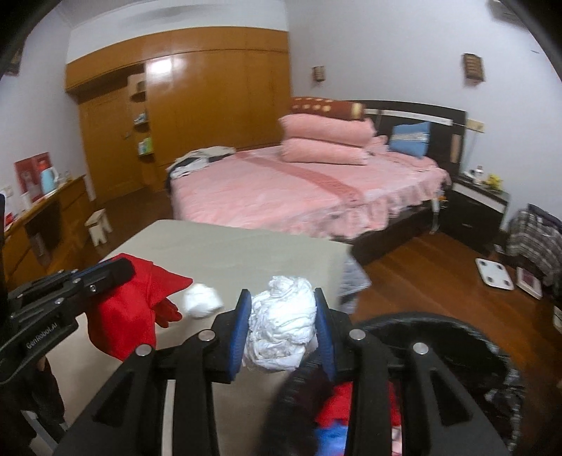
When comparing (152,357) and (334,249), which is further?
(334,249)

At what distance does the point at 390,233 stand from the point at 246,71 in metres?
3.178

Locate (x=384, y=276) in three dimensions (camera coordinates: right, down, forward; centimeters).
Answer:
(56.1, 19.9, 106.7)

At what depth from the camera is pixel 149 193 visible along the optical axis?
111.92 inches

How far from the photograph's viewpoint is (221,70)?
7.808ft

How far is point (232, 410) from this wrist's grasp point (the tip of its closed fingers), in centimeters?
17.6

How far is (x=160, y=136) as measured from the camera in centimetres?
246.2

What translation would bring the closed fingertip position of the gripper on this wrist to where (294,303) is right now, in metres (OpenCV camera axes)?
(0.005, -0.006, -0.028)

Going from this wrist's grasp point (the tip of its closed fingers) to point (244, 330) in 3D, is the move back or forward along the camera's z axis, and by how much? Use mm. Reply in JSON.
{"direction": "back", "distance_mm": 37}

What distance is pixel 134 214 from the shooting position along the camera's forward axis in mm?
2171

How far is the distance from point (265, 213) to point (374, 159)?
1200 mm

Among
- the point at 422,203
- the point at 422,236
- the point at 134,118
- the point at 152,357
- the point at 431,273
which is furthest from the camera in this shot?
the point at 134,118

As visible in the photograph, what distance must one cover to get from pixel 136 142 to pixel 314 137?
2804 millimetres

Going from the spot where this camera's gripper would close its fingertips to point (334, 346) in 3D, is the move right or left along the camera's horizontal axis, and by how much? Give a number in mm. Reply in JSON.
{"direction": "right", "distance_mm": 19}

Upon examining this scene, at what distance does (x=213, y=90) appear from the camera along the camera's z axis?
2.506m

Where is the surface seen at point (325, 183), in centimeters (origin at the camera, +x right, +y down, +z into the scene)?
(21.2, -26.7, 99.6)

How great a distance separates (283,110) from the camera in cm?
319.9

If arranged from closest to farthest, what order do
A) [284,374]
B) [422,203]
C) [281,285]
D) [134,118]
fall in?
[281,285], [284,374], [422,203], [134,118]

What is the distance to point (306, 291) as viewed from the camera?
4.25 inches

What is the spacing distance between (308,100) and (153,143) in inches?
93.83

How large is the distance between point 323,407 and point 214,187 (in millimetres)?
1015

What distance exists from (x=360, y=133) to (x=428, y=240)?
90.0 centimetres

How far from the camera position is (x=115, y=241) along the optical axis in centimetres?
162.3

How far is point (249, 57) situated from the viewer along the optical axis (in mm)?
2445

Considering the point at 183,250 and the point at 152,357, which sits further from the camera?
the point at 183,250

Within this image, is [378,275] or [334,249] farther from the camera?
[378,275]

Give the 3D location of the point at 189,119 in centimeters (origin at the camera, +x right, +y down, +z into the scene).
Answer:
(-132.6, -174.2, 255.8)
